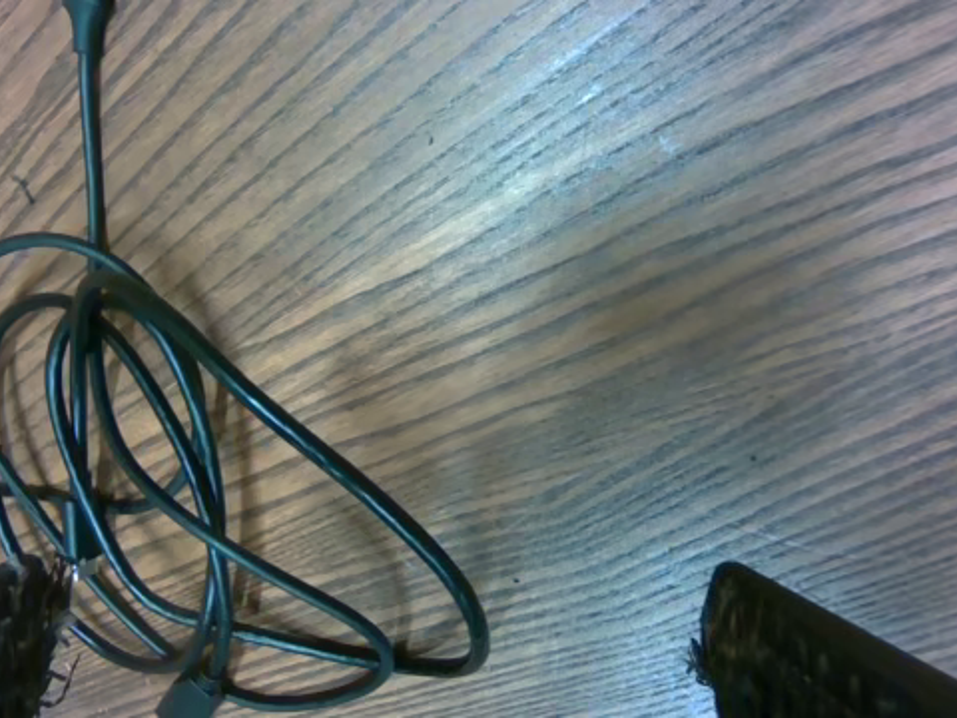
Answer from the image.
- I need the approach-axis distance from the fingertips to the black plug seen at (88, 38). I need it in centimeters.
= 13.3
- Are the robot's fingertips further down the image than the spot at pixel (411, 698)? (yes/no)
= no
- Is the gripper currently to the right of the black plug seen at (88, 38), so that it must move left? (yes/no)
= yes
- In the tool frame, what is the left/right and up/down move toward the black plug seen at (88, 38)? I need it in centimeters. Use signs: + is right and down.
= -8.8, -7.7
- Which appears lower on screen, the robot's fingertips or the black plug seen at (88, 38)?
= the robot's fingertips
